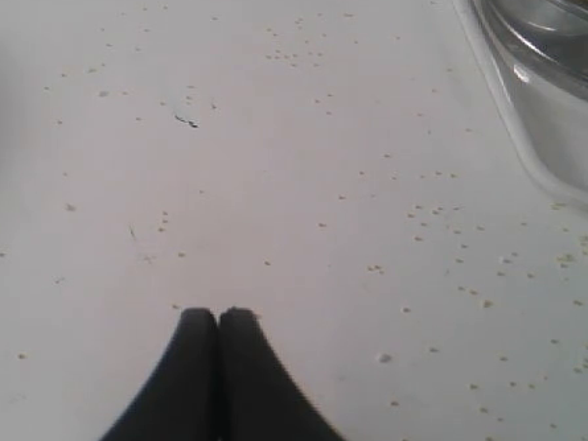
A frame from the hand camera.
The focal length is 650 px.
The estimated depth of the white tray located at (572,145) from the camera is 29.7 centimetres.
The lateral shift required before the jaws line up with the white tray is 16.3 centimetres right.
